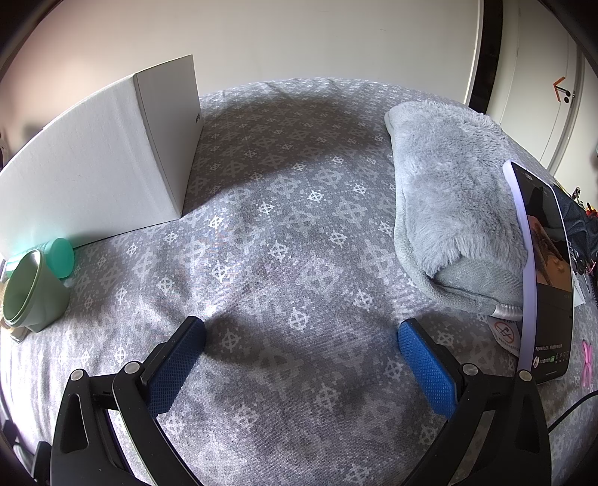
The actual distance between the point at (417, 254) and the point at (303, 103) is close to 36 cm.
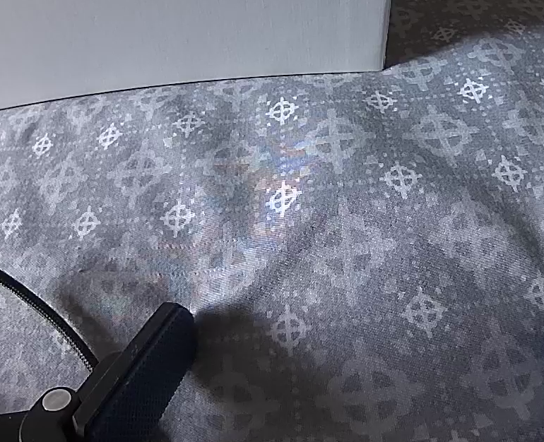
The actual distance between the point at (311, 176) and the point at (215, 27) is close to 9 cm.
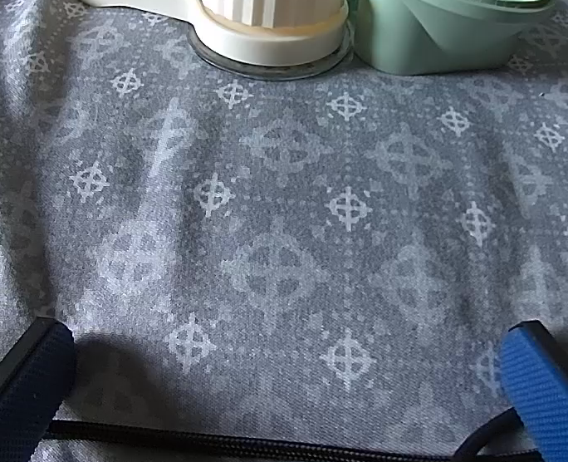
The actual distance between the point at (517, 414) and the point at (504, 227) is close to 6 cm.
